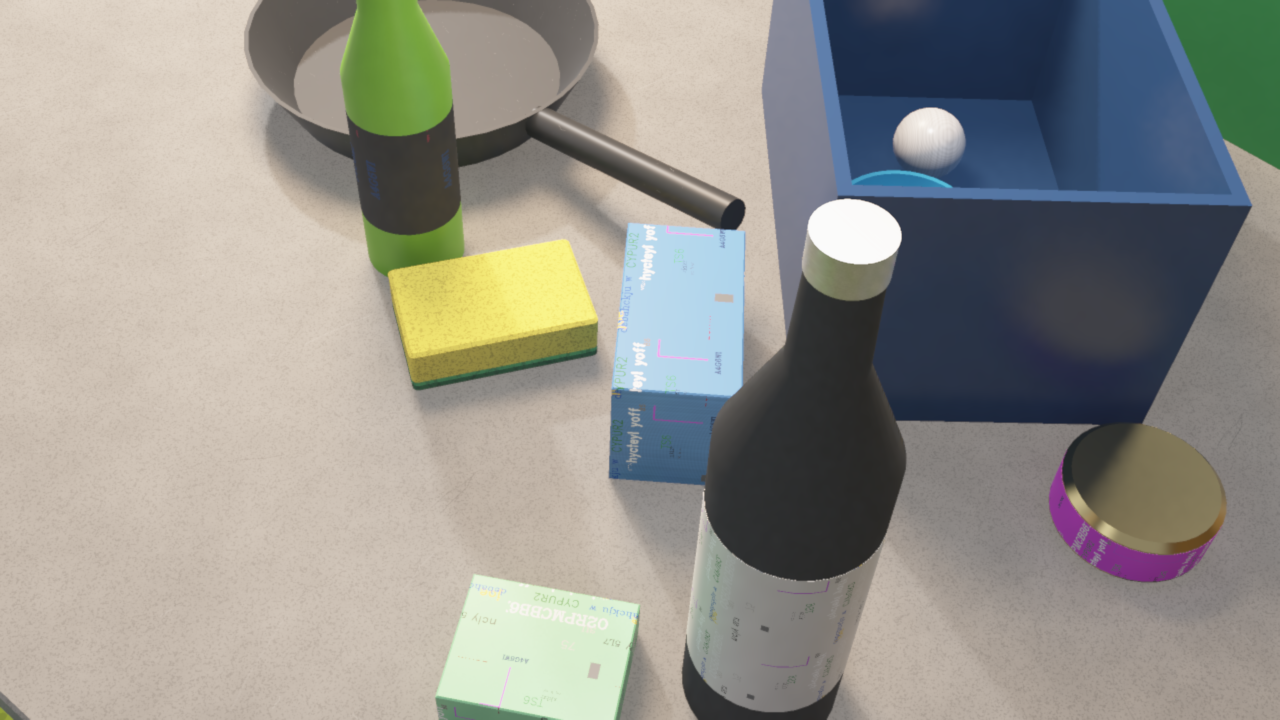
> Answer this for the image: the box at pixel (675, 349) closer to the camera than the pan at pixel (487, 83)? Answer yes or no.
yes
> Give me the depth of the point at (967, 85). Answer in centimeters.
It's about 96.3cm away.
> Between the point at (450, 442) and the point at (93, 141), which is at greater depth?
The more distant is the point at (93, 141).
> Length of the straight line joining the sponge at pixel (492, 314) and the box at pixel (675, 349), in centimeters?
Roughly 12.8cm.
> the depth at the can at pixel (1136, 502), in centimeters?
It's about 70.4cm away.
